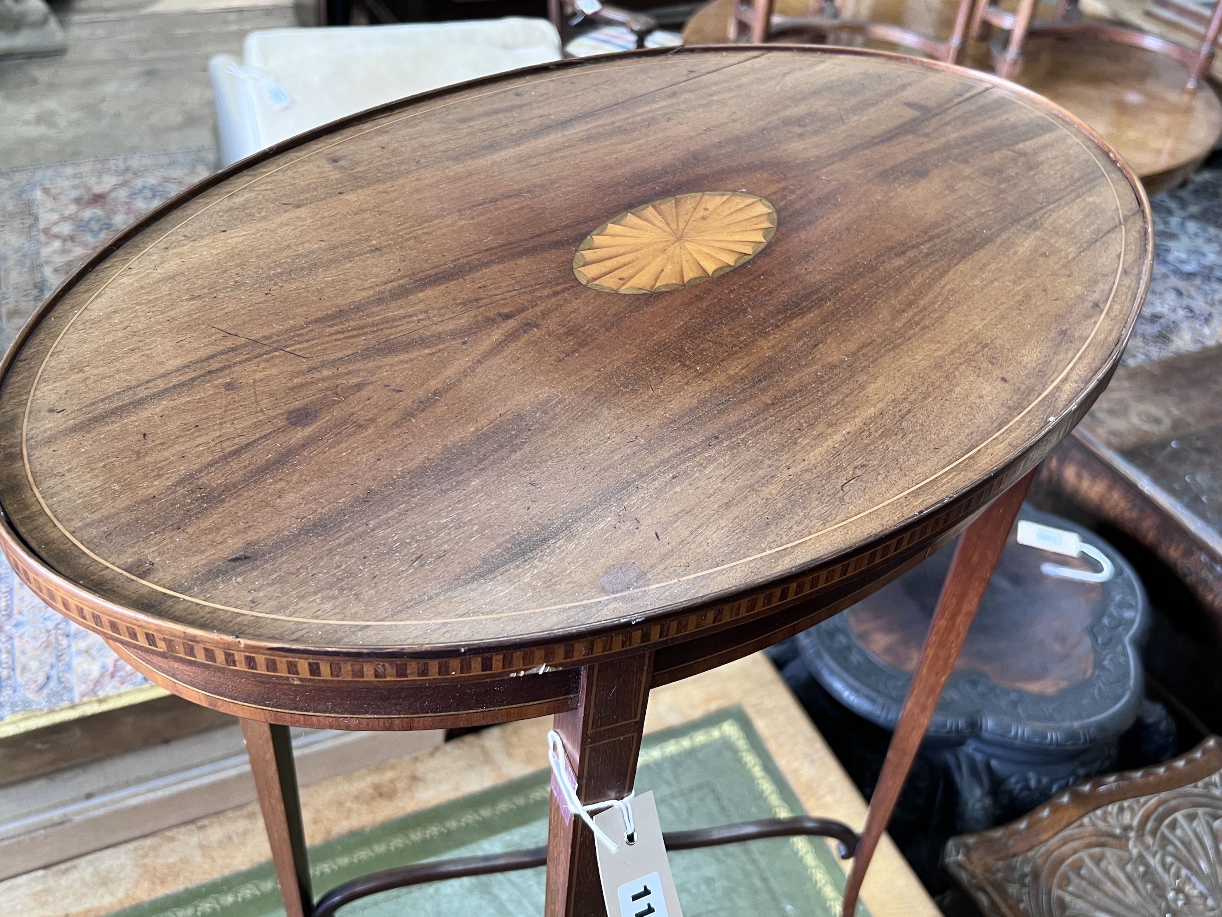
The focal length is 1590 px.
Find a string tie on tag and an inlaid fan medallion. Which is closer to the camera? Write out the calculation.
String tie on tag: at (593, 806), depth: about 71.6 cm
Inlaid fan medallion: at (676, 242), depth: about 82.5 cm
Comparison: 71.6 < 82.5
Closer: string tie on tag
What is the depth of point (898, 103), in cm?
97.7
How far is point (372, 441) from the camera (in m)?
0.691
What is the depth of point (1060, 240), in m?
0.838
